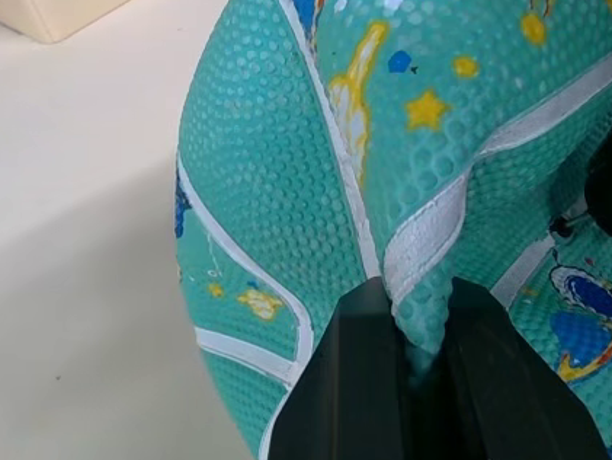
**what is distance between point (x=586, y=262) and point (x=476, y=293)
(in m)**
Somewhere around 0.06 m.

**what's the real distance point (x=586, y=449) to point (x=269, y=90)
(in m)**
~0.08 m

**Taking depth into account, what's the distance between point (x=54, y=422) and point (x=528, y=166) (m)?**
Somewhere around 0.19 m.

**What's the camera depth reading for point (x=586, y=262) (m)?**
Point (x=586, y=262) sits about 0.13 m away.

**What's the camera's distance to point (x=528, y=166) (m)?**
Maybe 0.09 m.

**How far away from the viewer does point (x=189, y=233) sit (m)?**
It's 0.14 m away.

**Which is closer to where the photo was taken from, point (x=476, y=293) or point (x=586, y=449)?**
Point (x=586, y=449) is closer.

